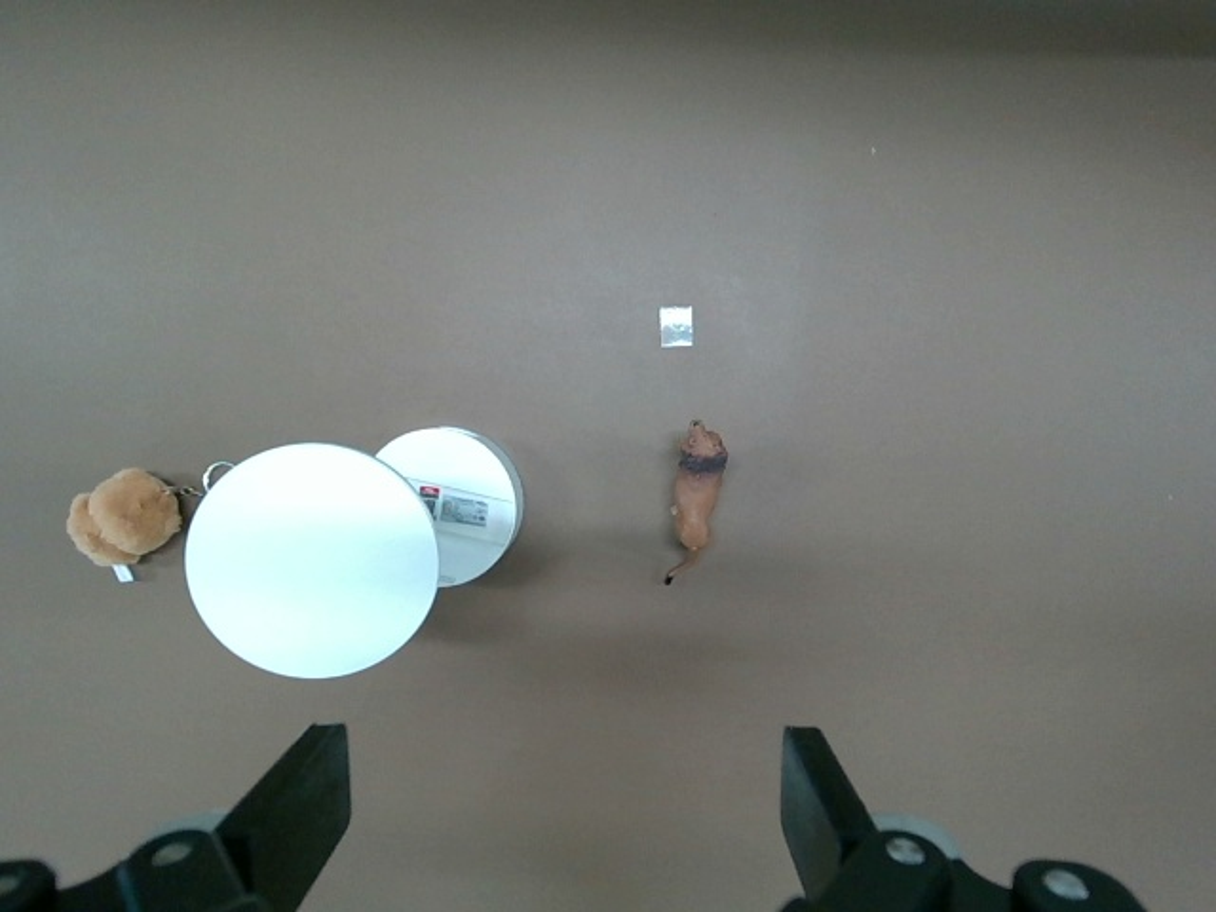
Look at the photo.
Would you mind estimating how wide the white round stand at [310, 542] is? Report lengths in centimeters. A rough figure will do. Around 12 centimeters across.
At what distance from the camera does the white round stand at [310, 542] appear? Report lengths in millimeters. 354 millimeters, roughly.
